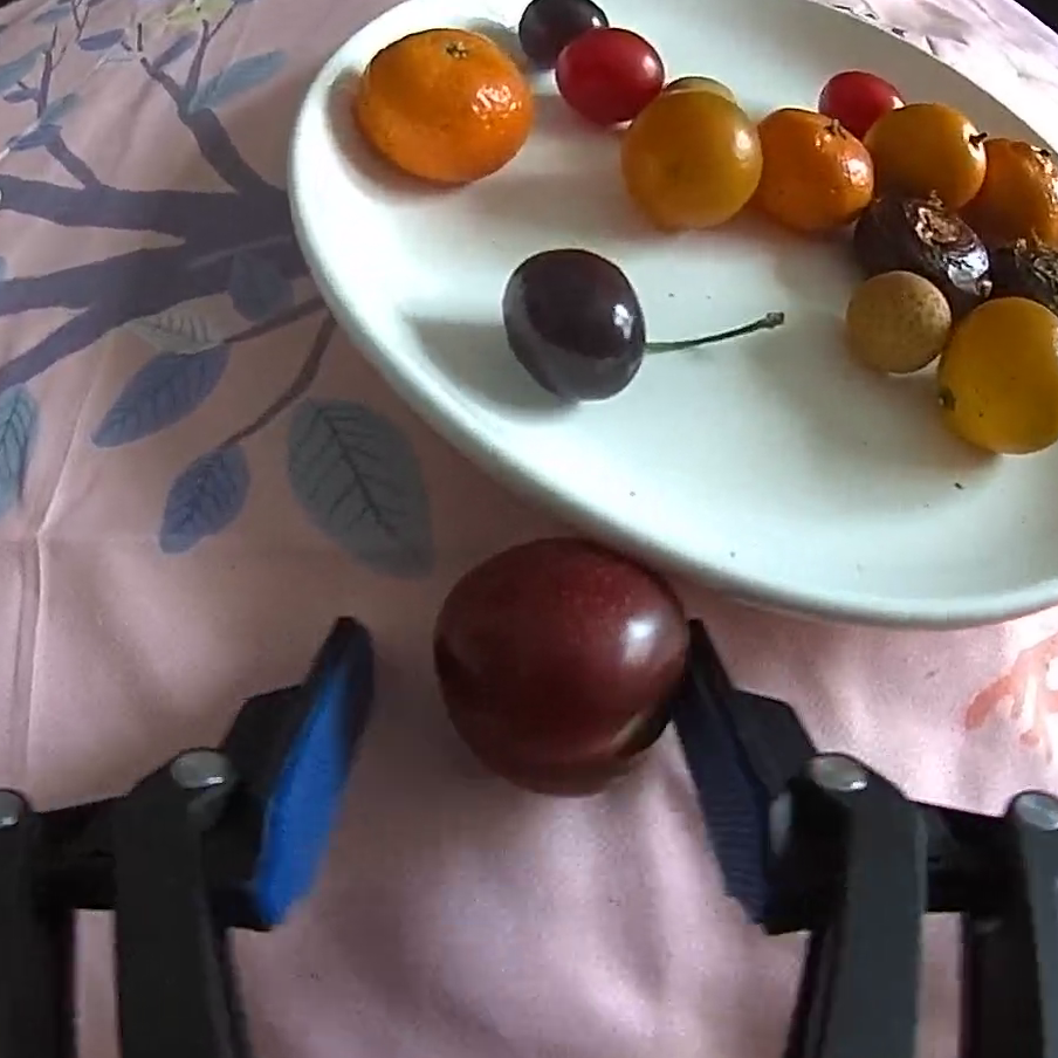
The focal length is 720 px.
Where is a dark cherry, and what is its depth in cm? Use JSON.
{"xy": [558, 645], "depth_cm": 9.4}
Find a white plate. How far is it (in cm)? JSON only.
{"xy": [765, 471], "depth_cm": 14.2}
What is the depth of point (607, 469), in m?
0.134
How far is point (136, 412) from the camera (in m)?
0.147
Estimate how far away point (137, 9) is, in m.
0.266
